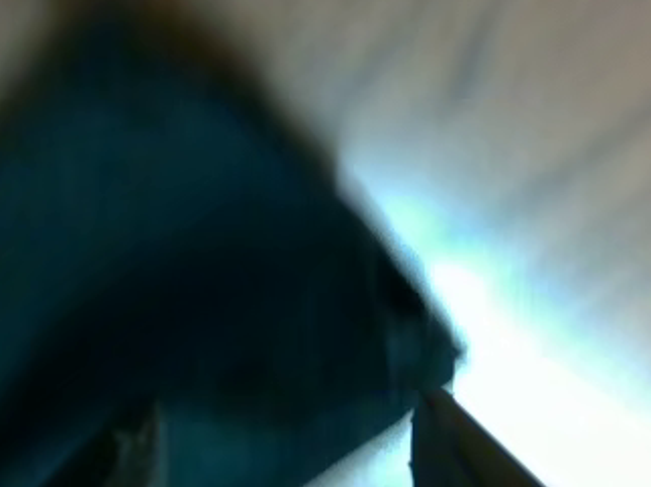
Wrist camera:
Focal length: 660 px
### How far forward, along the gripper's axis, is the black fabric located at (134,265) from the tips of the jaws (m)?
0.081m.

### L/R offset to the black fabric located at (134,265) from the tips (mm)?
Close to 40mm left.

